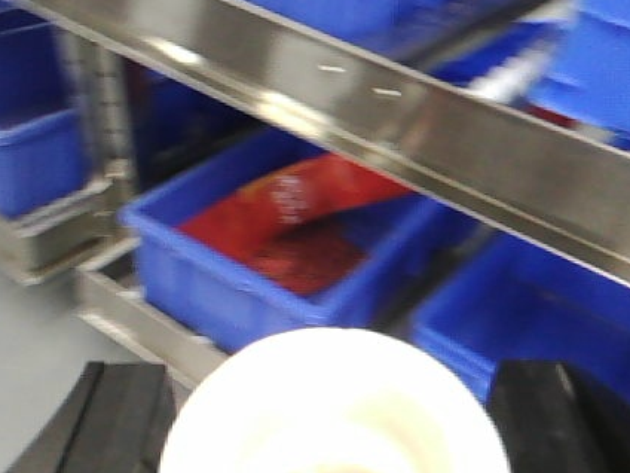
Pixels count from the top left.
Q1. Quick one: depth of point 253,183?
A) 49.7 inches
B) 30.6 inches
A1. A

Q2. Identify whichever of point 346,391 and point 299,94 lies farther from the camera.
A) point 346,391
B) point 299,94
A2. B

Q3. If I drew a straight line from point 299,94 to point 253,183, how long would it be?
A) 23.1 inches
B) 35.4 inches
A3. A

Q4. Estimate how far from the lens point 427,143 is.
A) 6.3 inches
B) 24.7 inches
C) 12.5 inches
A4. B

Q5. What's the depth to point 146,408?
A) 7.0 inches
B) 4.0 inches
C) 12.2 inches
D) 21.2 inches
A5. B

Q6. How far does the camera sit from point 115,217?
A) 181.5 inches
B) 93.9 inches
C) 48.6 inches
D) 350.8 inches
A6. C

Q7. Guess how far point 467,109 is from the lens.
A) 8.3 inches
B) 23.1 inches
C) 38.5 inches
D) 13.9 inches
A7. B

